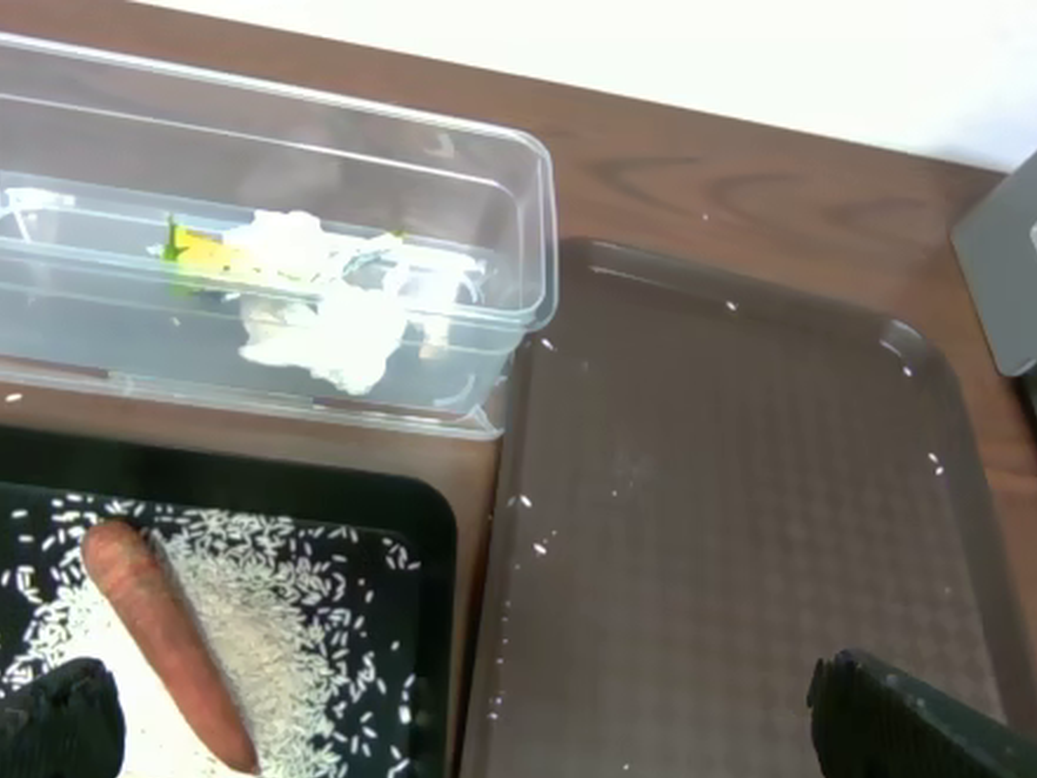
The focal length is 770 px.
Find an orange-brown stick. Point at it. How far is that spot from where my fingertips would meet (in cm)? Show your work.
Where the fingertips would meet: at (454, 695), depth ~ 9.5 cm
Orange-brown stick: at (170, 640), depth ~ 31.0 cm
Forward = object depth - fingertip depth = 31.0 - 9.5 = 21.5 cm
Right of the fingertips ~ -11.8 cm
Down from the fingertips ~ 5.4 cm
Distance = sqrt(forward**2 + right**2 + down**2) = sqrt(21.5**2 + (-11.8)**2 + 5.4**2) = 25.1 cm
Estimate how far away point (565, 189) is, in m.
0.551
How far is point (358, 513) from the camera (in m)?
0.374
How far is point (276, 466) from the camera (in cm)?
35.2
